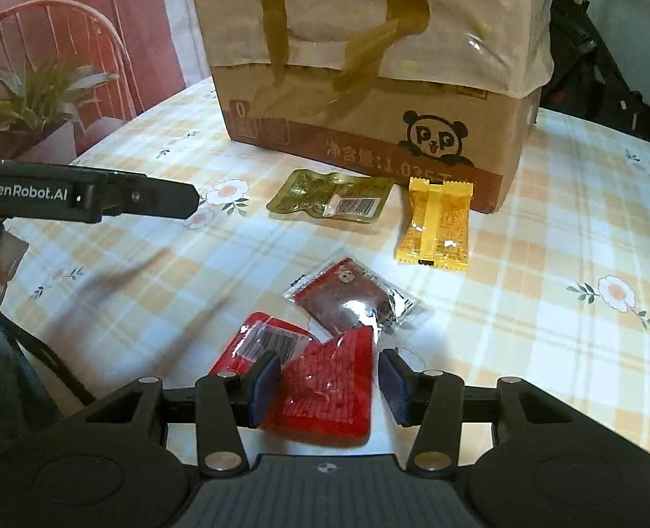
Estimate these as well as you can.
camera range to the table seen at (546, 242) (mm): 209
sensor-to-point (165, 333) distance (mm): 199
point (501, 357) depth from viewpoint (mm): 160
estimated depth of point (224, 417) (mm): 71
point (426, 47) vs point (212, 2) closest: point (426, 47)
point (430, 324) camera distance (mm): 181
